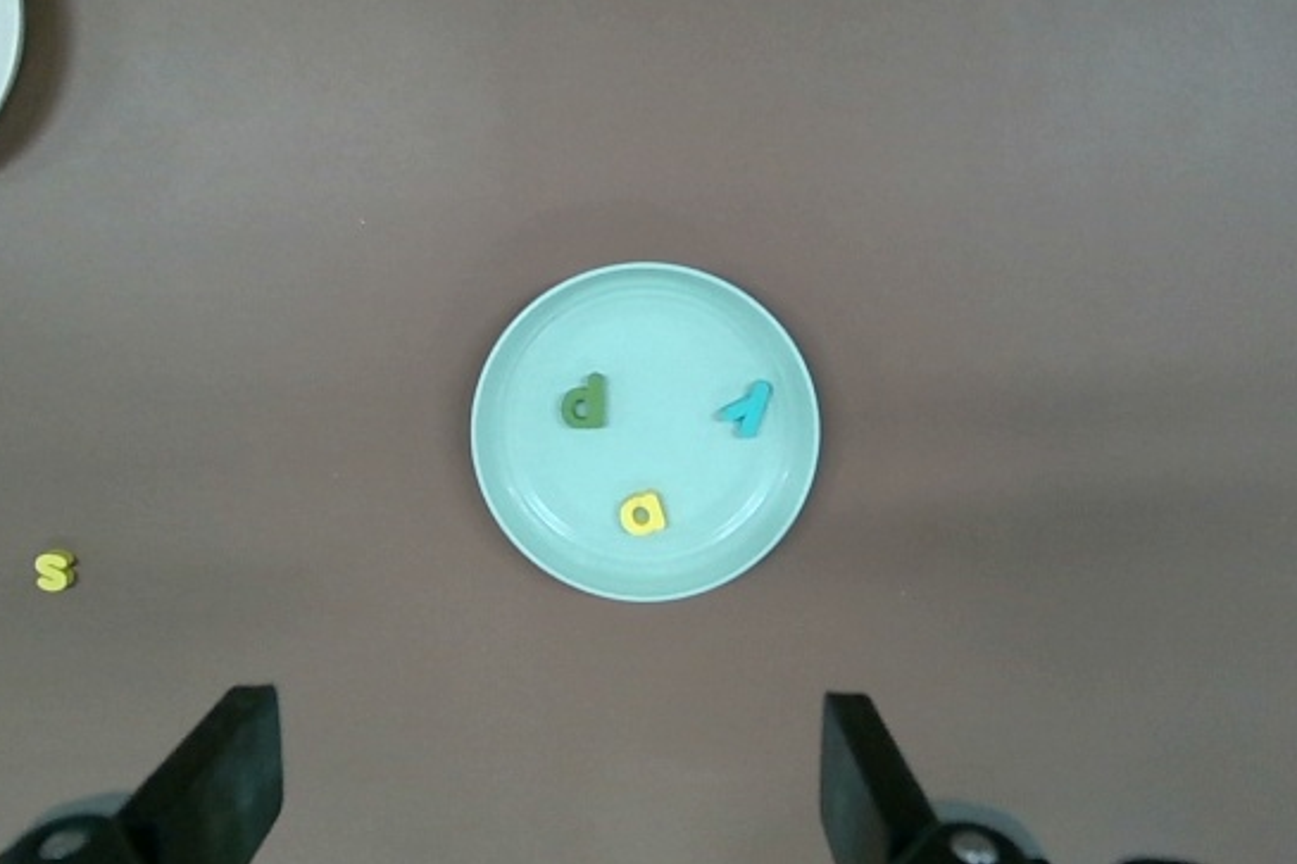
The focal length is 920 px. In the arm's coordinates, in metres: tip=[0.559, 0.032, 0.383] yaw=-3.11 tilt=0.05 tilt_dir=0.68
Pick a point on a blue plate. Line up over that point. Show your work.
Blue plate: at (643, 410)
Spot straight below the gripper: (618, 385)
Offset right in the picture ≈ 0.015 m
Offset up in the picture ≈ -0.015 m
Picture right, in the arm's axes = (cos(yaw), sin(yaw)) = (cos(-3.11), sin(-3.11)) = (-1.000, -0.032)
Picture up, in the arm's axes = (-sin(yaw), cos(yaw)) = (0.032, -1.000)
Move = offset right × picture right + offset up × picture up = 0.015 × (-1.000, -0.032) + (-0.015) × (0.032, -1.000) = (-0.015, 0.015) m
New position = tip + move = (0.559, 0.032) + (-0.015, 0.015) = (0.544, 0.047) m
Distance to move = √((-0.015)² + 0.015²) = 0.021 m
Lined up before the move (within 0.02 m)? 0.021 ≥ 0.02, so no
